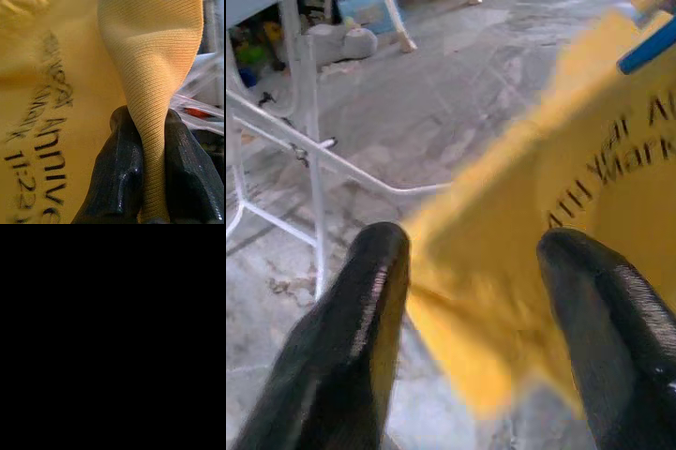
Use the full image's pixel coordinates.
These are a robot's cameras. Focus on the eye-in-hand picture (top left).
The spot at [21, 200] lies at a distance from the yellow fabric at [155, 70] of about 12 centimeters.
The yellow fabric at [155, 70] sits 7 centimeters from the camera.
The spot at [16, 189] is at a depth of 13 centimeters.
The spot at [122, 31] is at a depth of 9 centimeters.
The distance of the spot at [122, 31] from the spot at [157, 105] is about 5 centimeters.
